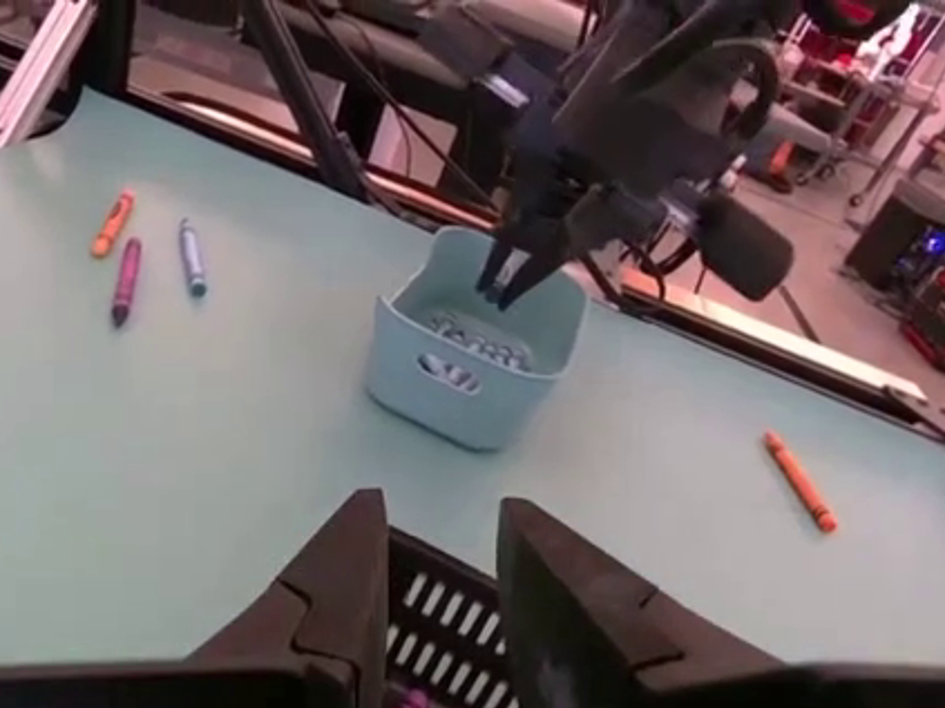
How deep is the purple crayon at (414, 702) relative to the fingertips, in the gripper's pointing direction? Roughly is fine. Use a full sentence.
Depth-wise, along the approach, the purple crayon at (414, 702) lies in front of the fingers by 0.10m.

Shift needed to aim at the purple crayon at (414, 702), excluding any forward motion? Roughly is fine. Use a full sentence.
The in-plane displacement between the gripper axis and the purple crayon at (414, 702) amounts to 0.00m left and 0.12m down.

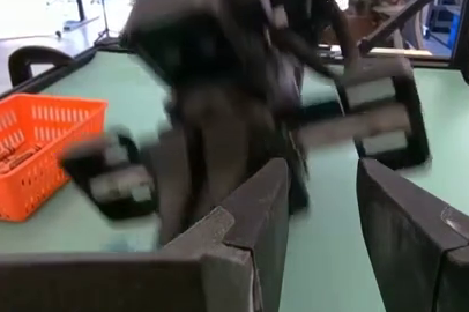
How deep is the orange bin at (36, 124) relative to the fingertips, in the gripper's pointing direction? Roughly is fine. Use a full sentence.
Depth-wise, along the approach, the orange bin at (36, 124) lies in front of the fingers by 0.31m.

